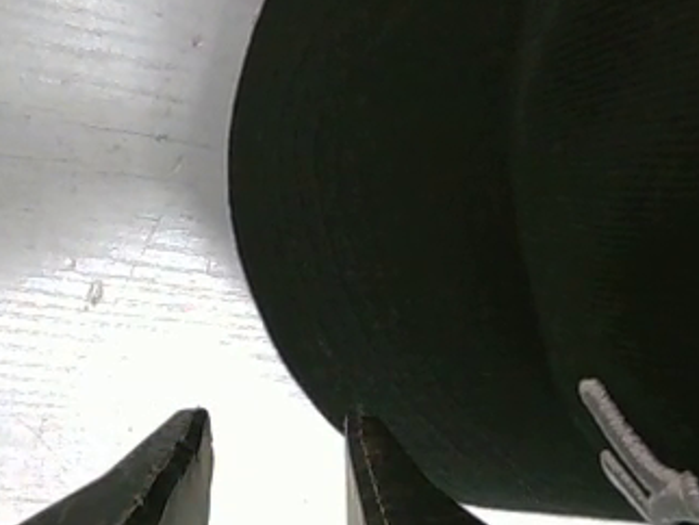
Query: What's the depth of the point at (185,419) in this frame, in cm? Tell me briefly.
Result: Looking through the camera, the point at (185,419) is about 13.8 cm away.
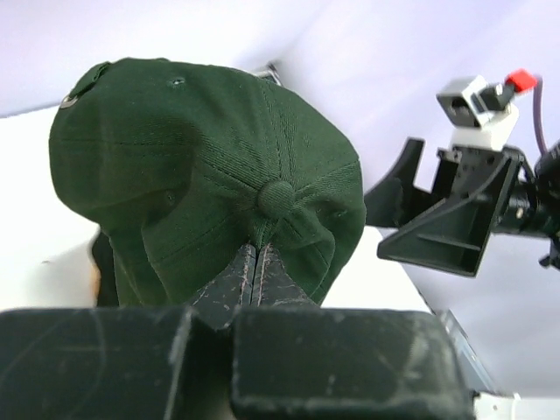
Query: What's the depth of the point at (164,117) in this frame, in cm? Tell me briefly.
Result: Looking through the camera, the point at (164,117) is about 13.9 cm away.
